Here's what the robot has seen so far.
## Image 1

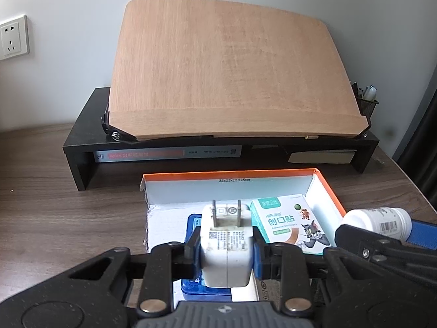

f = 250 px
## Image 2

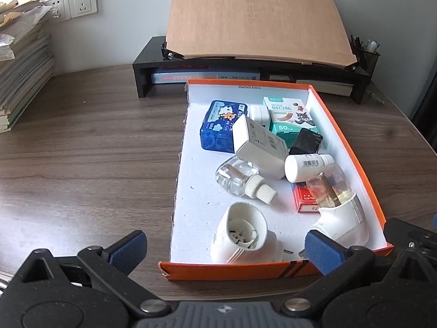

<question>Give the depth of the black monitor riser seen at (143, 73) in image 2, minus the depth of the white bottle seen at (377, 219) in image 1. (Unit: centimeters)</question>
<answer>28.8 cm</answer>
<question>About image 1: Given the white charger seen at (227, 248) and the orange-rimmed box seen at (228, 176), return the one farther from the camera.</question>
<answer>the orange-rimmed box</answer>
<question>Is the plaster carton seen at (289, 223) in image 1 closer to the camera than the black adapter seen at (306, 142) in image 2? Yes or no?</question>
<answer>yes</answer>
